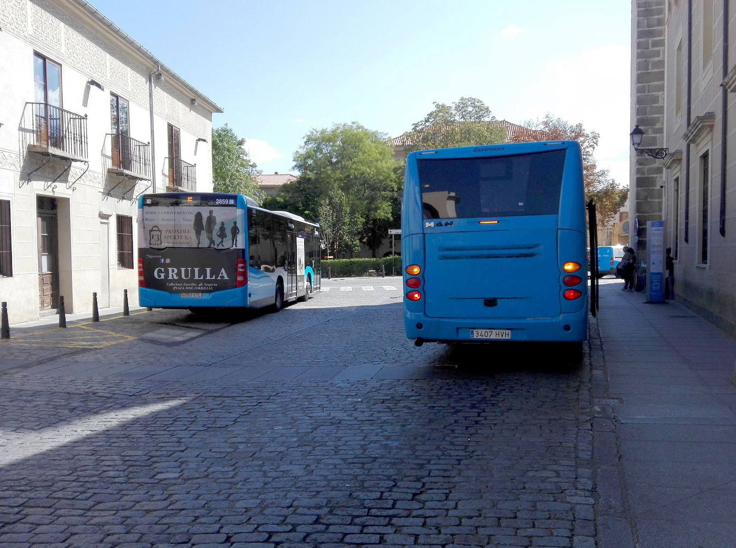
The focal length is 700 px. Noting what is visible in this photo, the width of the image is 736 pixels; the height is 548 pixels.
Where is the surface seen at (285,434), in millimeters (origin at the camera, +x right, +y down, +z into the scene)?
(-704, 1373, 5984)

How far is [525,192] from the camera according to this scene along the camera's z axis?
8.58 m

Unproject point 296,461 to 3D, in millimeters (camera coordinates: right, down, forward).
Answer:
(-529, 1390, 5176)

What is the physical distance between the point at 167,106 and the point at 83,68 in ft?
21.3

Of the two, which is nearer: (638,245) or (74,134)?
(74,134)

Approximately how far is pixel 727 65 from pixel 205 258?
1104 cm

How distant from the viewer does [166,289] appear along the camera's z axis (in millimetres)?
15531

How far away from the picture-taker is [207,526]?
155 inches

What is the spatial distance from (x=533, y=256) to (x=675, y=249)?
14070 mm

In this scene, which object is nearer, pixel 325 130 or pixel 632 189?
pixel 632 189

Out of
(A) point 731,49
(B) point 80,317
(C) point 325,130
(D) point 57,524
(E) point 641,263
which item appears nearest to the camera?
(D) point 57,524

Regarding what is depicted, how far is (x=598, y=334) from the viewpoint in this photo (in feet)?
41.5

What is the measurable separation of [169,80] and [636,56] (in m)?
17.3

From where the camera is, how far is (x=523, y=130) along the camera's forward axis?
4972 cm

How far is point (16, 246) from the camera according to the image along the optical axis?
51.9 feet

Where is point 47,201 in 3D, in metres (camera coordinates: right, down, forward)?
(-8.31, -1.88, 18.11)

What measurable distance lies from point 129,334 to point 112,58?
11.1m

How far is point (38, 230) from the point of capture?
17.5 meters

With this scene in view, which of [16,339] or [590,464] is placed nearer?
[590,464]

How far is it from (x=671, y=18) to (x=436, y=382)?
17543mm

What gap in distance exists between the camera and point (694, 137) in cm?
1570

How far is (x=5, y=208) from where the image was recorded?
1552 cm

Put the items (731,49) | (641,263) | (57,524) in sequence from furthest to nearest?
(641,263) → (731,49) → (57,524)
